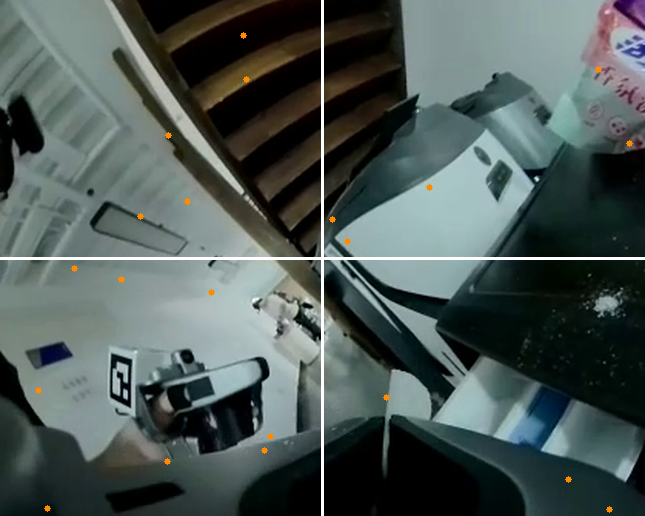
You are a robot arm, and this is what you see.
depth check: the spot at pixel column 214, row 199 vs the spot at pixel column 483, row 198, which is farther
spot at pixel column 214, row 199

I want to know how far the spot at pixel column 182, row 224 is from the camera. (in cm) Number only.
277.4

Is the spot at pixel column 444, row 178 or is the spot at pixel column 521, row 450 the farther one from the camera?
spot at pixel column 444, row 178

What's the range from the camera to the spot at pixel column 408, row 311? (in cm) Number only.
54.1

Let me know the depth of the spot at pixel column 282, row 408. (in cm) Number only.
246.9

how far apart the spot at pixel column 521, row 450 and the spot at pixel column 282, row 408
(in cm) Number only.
303.0

